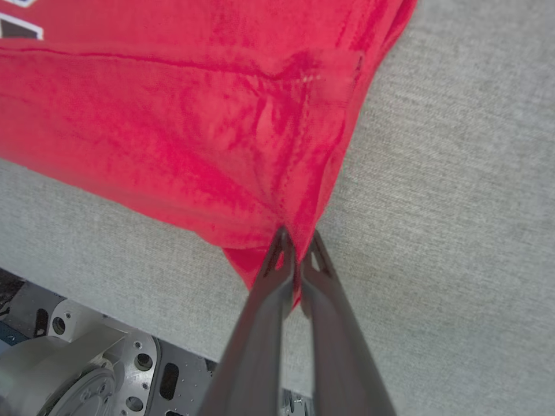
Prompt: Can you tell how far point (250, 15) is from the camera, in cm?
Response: 10.8 cm

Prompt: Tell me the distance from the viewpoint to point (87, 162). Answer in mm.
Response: 130 mm

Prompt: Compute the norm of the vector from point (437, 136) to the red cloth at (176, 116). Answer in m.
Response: 0.104 m

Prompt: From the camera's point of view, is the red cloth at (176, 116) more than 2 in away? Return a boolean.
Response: True

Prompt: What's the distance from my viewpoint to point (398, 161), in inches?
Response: 4.5 in

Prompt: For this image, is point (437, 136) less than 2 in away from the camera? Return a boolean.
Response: False

